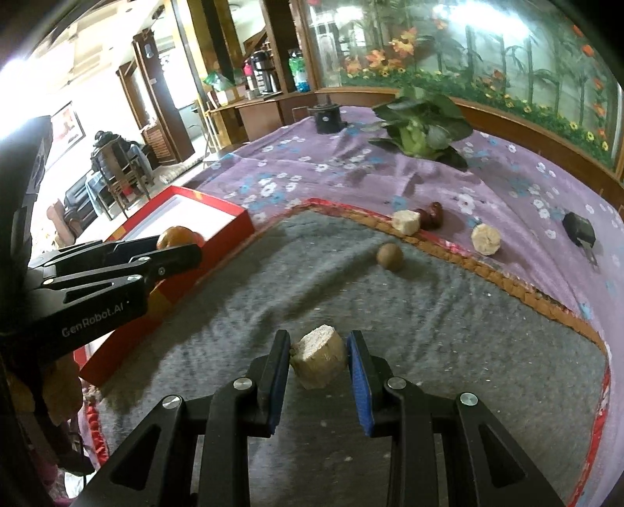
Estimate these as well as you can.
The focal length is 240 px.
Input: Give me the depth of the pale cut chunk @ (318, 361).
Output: approx. 103 millimetres
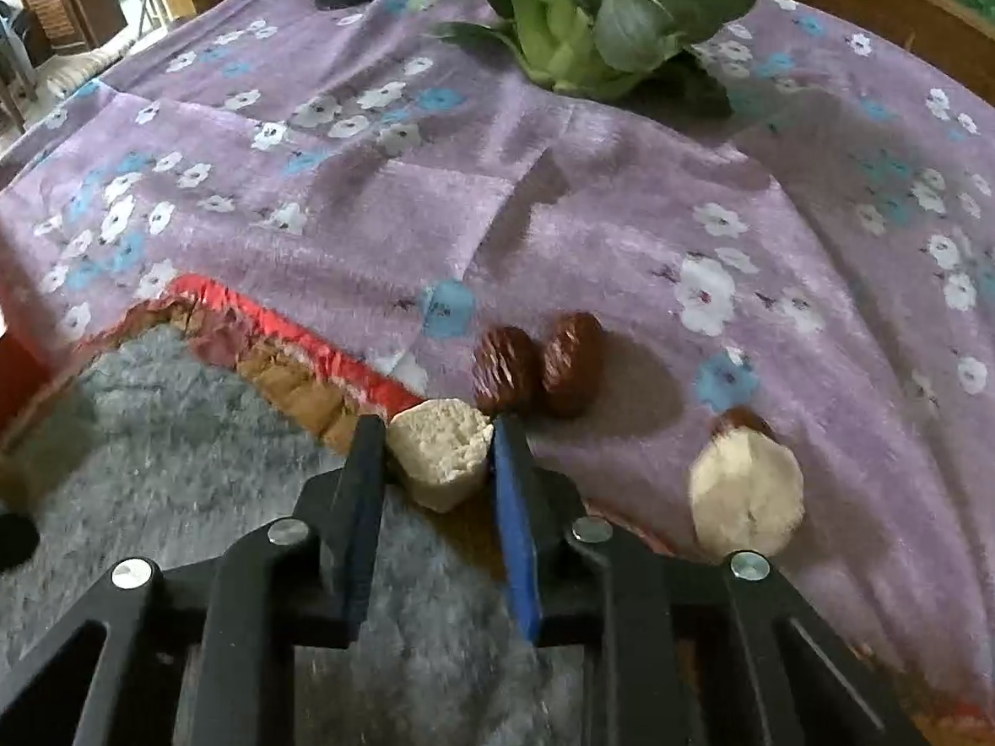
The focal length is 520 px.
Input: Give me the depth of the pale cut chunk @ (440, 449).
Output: approx. 113 millimetres
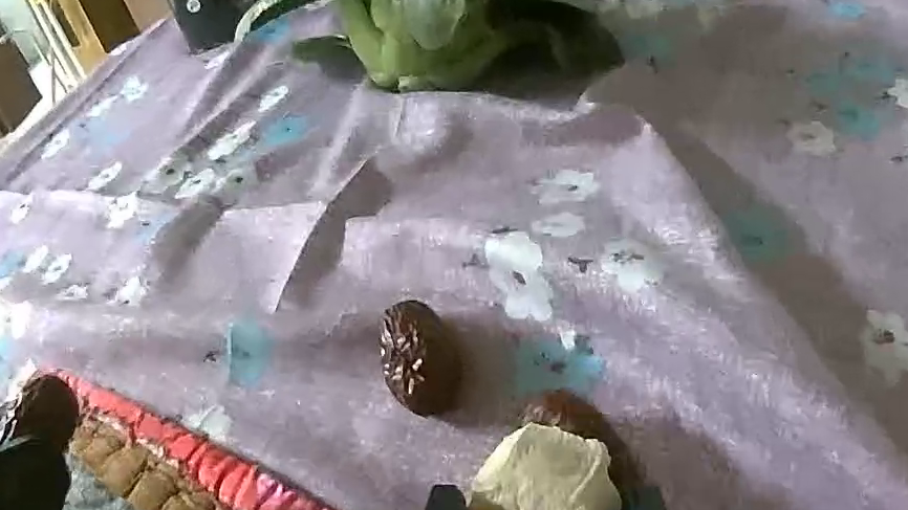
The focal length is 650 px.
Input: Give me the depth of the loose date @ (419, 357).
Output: approx. 153 millimetres
